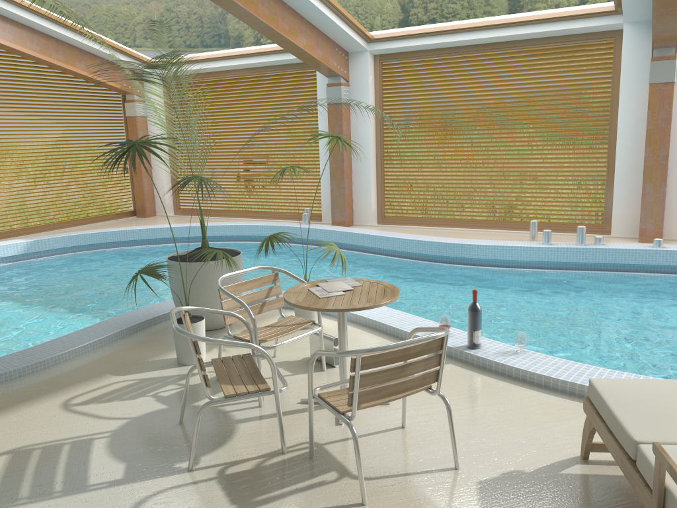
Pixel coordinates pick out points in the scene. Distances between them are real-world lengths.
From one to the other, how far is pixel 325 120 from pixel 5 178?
10751 mm

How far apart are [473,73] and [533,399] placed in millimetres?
7346

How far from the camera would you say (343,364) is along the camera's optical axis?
3.59 meters

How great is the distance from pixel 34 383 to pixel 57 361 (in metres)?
0.34

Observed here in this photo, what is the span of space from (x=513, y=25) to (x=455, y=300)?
4.72 meters

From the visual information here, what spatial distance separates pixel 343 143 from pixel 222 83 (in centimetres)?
800

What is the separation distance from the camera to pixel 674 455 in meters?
2.19

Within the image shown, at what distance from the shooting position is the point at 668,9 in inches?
265

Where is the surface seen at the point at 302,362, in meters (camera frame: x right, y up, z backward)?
(-0.27, -0.80, -4.36)

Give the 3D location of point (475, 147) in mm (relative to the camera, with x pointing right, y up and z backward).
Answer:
(2343, 1824, -10014)

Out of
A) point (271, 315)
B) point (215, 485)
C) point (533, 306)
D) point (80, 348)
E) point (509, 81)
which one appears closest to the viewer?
point (215, 485)

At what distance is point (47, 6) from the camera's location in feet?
52.8

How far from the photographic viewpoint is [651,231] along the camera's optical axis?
8.29m

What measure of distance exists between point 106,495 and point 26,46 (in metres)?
9.90

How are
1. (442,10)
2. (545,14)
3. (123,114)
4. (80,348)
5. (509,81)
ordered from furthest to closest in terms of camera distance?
(442,10) > (123,114) > (509,81) > (545,14) > (80,348)

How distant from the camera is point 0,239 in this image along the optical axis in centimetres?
1059

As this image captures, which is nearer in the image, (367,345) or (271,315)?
(367,345)

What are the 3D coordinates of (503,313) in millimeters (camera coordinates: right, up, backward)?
(1740, -631, -6186)

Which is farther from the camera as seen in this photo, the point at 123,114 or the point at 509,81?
the point at 123,114

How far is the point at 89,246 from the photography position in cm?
1066

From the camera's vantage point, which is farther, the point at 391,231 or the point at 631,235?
the point at 391,231

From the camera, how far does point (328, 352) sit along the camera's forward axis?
2716 mm

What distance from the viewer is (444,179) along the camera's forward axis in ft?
34.0
